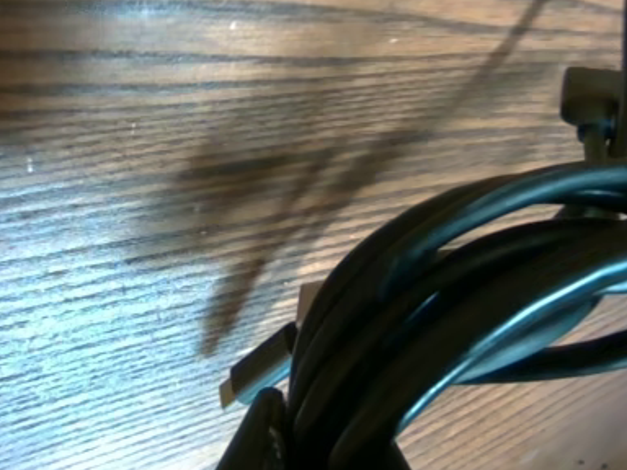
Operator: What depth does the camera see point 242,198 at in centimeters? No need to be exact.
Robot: 13 centimeters
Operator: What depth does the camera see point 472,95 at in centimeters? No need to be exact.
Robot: 15 centimeters
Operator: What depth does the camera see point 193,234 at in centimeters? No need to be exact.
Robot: 13 centimeters
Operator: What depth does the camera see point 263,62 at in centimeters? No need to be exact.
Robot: 12 centimeters
